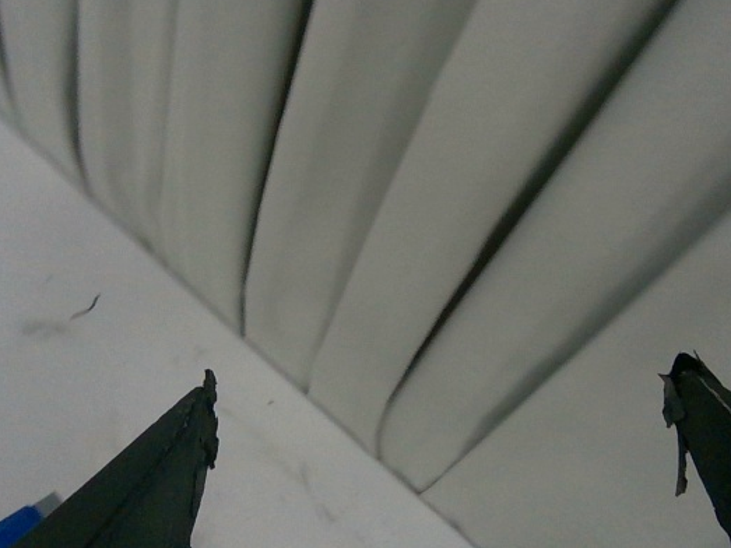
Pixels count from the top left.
What's the depth to the surface at (368, 23) (m)? Digits only.

0.288

How far off is the surface at (463, 231) from whoever took this picture (m)? Digits only.

0.298

For the surface at (151, 347) and the surface at (386, 281), whose distance to the camera is larger?

surface at (151, 347)

The surface at (463, 231) from the surface at (633, 18), distance (m)? Digits only.

0.125

How much distance separates the camera from the surface at (415, 482) (m)? Digits only.

0.452

Based on this photo, what's the distance between the surface at (224, 529) and the surface at (386, 281) (m)? Digits only.

0.211

